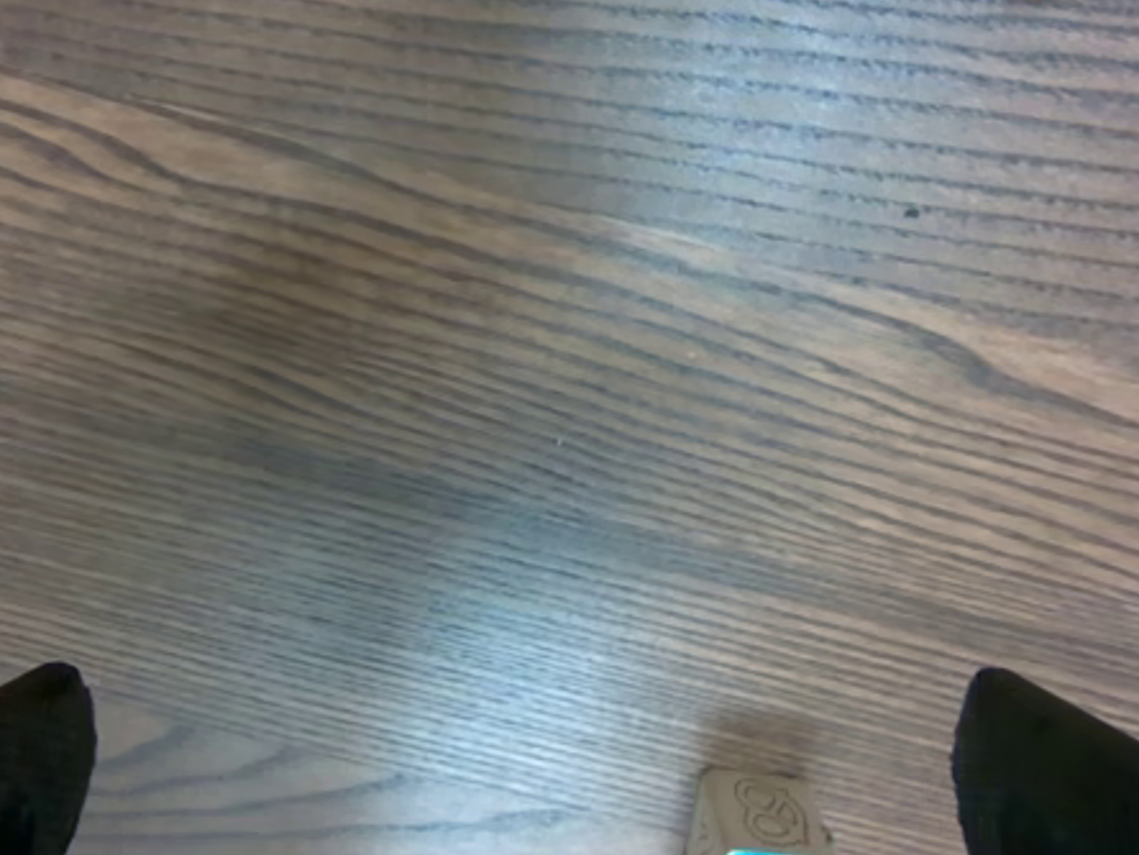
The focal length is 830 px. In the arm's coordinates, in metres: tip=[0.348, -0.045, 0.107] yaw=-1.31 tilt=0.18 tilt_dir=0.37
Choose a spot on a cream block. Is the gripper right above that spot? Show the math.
Cream block: at (758, 810)
Going straight down, the gripper lands at: (520, 427)
Error right in the picture: about 0.067 m
Error up in the picture: about -0.104 m
Picture right, in the arm's axes = (cos(yaw), sin(yaw)) = (cos(-1.31), sin(-1.31)) = (0.258, -0.966)
Picture up, in the arm's axes = (-sin(yaw), cos(yaw)) = (0.966, 0.258)
Move = error right * picture right + error up * picture up = 0.067 * (0.258, -0.966) + (-0.104) * (0.966, 0.258) = (-0.083, -0.092) m
Goal = tip + move = (0.348, -0.045) + (-0.083, -0.092) = (0.265, -0.137) m
Distance to move = sqrt((-0.083)^2 + (-0.092)^2) = 0.124 m
Lined up (within 0.02 m)? 0.124 >= 0.02, so no
